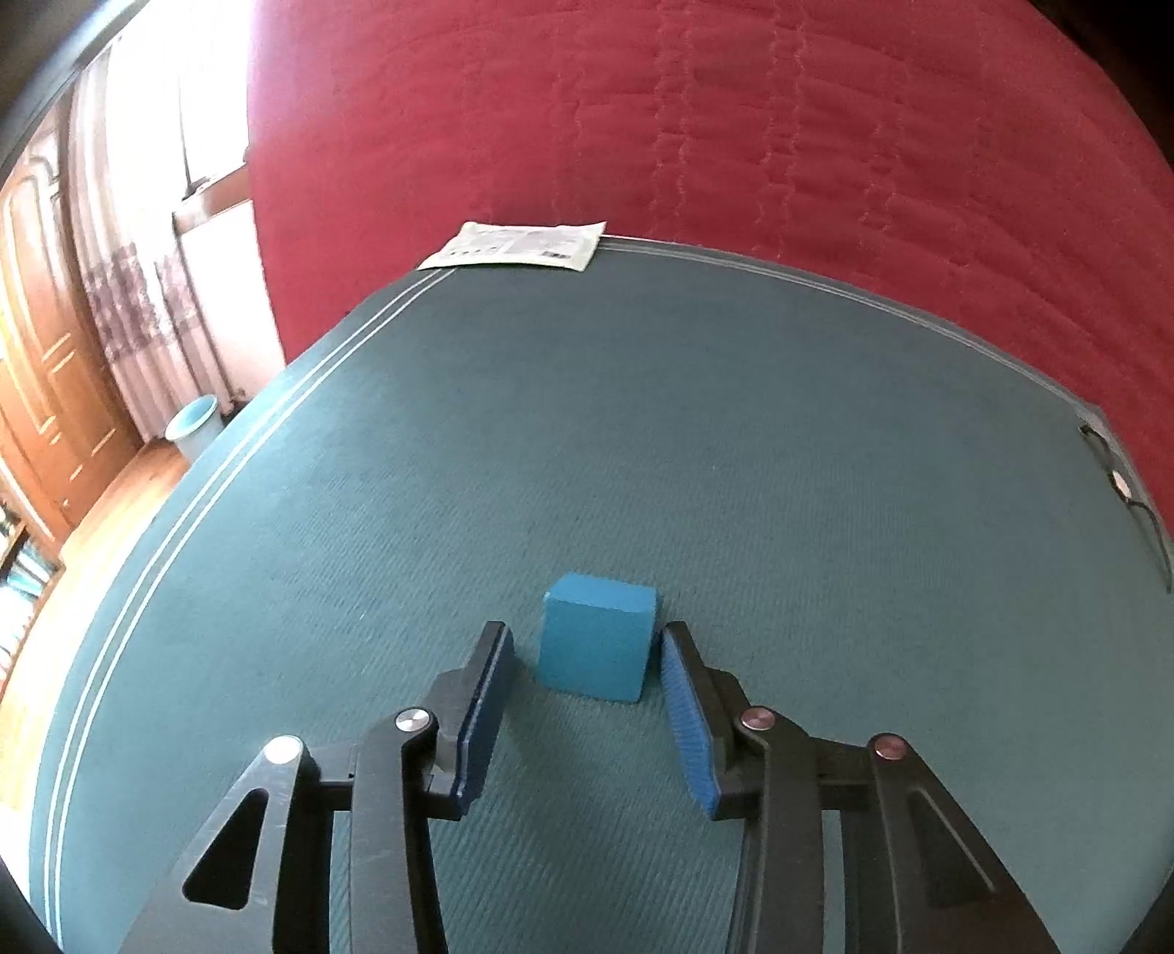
> Determine the physical width of the blue block.
3.1 cm
> What's the depth of the blue block in this frame?
11.8 cm
